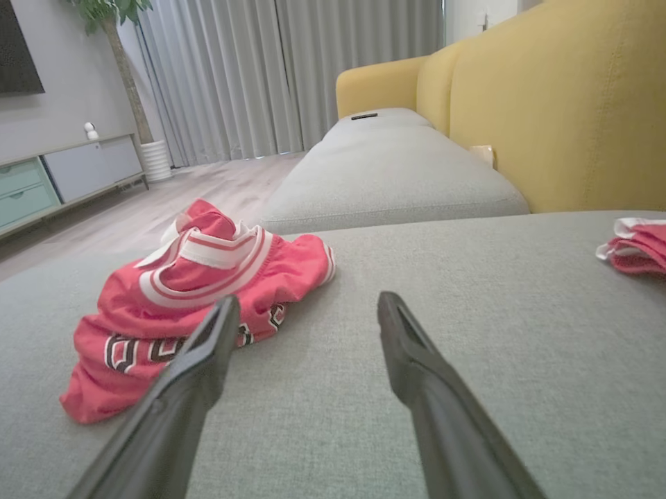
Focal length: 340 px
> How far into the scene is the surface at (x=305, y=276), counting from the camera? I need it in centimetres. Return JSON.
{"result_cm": 29.8}
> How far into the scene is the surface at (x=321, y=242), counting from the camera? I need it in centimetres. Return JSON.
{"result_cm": 34.0}
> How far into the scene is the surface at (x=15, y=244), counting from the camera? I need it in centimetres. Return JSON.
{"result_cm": 202.1}
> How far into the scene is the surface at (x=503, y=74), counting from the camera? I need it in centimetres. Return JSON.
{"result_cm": 90.2}
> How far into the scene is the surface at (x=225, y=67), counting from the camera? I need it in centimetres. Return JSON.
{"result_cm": 370.4}
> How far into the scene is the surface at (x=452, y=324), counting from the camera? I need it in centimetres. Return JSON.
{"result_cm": 26.4}
